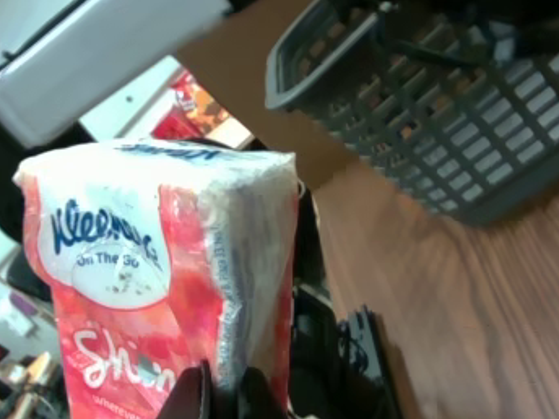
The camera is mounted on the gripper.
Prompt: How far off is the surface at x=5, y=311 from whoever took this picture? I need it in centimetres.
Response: It's about 324 centimetres away.

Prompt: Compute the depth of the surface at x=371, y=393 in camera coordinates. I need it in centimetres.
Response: Roughly 50 centimetres.

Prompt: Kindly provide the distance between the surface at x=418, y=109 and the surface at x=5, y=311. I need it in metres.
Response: approx 3.40 metres

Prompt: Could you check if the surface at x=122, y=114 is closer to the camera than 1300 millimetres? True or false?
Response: False

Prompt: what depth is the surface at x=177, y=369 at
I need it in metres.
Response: That's 0.10 metres.

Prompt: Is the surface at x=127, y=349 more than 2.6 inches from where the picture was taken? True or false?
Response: True

